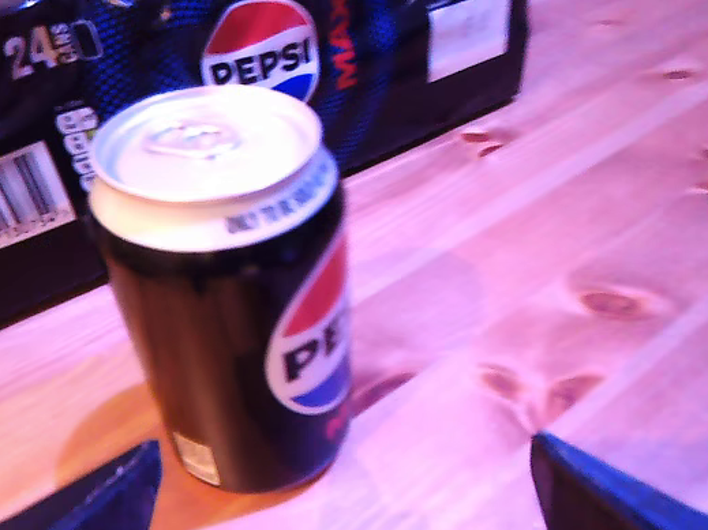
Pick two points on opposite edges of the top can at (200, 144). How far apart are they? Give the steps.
Actual size ≈ 5.2 cm
Edges: (93, 153), (321, 134)
Size in pixels = √((321 − 93)² + (153 − 134)²) = 229 px
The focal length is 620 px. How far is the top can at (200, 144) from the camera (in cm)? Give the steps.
Distance = focal length × actual size ÷ size in pixels = 620 × 5.2 ÷ 229 = 14.1 cm
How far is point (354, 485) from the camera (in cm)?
20.6
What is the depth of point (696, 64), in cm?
42.5
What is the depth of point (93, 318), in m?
0.27
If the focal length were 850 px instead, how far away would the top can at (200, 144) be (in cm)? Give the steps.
Distance = focal length × actual size ÷ size in pixels = 850 × 5.2 ÷ 229 = 19.3 cm
